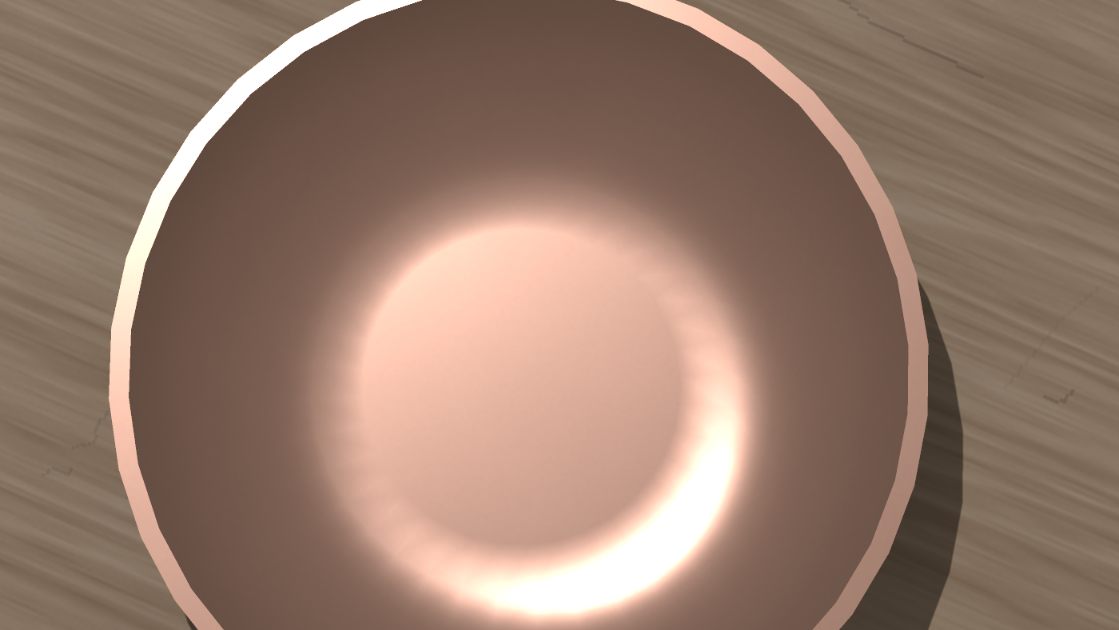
Query: What's the z-distance of the bowl near (x=519, y=333) from the camera?
Result: 58.5 cm
Query: What's the distance between the spot at (x=585, y=94) and the bowl near (x=519, y=333)?
Result: 3.9 cm
Query: How far away from the viewer does the spot at (x=863, y=414) sit?
Result: 57.0 cm
Query: Find the depth of the spot at (x=585, y=94).
Result: 58.3 cm
